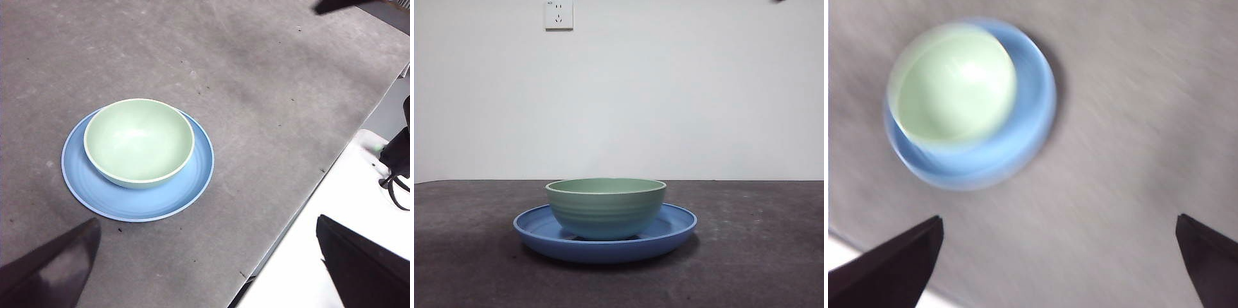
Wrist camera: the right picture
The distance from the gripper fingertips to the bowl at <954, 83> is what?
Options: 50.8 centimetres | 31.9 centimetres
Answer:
31.9 centimetres
